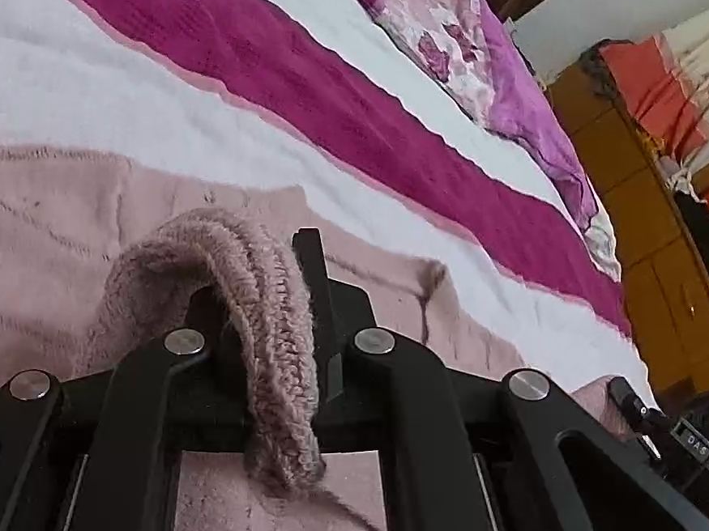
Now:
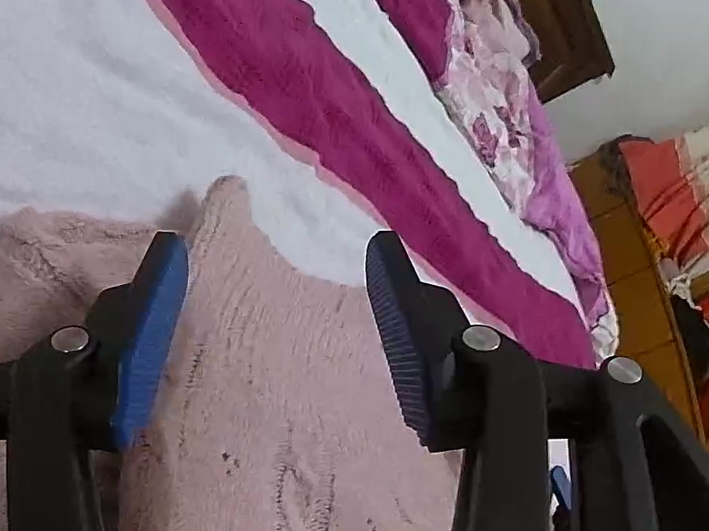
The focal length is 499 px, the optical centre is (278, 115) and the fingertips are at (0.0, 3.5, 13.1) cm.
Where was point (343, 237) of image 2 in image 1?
[255, 150]
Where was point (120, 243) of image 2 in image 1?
[23, 160]
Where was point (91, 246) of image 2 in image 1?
[0, 164]
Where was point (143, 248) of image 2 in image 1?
[42, 163]
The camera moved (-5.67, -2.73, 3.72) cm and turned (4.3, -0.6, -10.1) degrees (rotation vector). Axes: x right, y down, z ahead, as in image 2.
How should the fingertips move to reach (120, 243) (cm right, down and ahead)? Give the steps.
Same point in image 1: (23, 160)
Lens distortion: too large to triangulate
Depth by eye ≈ 15.4 cm
Right of the camera ≈ -5.2 cm
Down from the camera ≈ 4.2 cm
Offset = (right, down, depth) − fingertips = (-5.2, 4.2, 15.4) − (0.0, 3.5, 13.1) = (-5.2, 0.7, 2.3) cm
Would closing now pinch that exact spot? no
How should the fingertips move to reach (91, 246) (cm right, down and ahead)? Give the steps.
Same point in image 1: (0, 164)
Lens distortion: too large to triangulate
Depth by eye ≈ 14.3 cm
Right of the camera ≈ -5.8 cm
Down from the camera ≈ 4.1 cm
Offset = (right, down, depth) − fingertips = (-5.8, 4.1, 14.3) − (0.0, 3.5, 13.1) = (-5.8, 0.6, 1.2) cm
Would closing now pinch that exact spot? no
